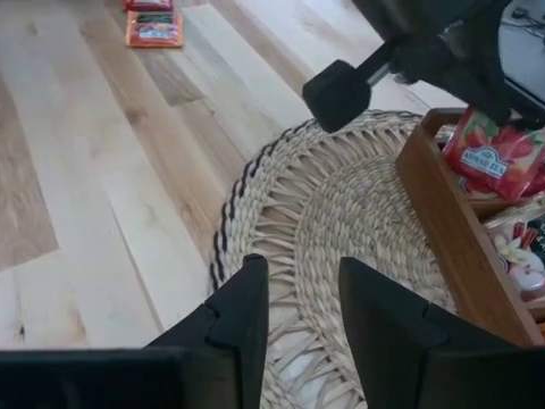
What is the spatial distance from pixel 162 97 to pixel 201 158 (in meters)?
0.09

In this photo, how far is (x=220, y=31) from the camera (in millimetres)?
463

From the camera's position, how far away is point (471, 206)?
26.6cm

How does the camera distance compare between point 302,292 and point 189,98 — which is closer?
point 302,292

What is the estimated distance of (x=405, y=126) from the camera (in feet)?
1.26

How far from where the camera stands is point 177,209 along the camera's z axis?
0.29 m

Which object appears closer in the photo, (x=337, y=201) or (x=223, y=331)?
(x=223, y=331)

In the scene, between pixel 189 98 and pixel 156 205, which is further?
pixel 189 98

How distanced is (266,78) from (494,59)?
0.23 metres

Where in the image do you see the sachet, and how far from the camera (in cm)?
[502,141], 26.4 cm

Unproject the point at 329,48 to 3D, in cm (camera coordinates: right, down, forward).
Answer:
(7.3, -19.8, 46.8)

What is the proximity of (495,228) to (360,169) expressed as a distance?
120mm

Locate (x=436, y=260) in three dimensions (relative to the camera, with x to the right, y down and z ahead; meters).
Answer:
(0.127, 0.043, 0.286)

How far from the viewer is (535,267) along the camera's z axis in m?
0.24

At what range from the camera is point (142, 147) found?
33.0 cm

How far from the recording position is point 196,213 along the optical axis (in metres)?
0.29

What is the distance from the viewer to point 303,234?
28.9cm

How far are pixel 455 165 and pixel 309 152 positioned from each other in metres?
0.12
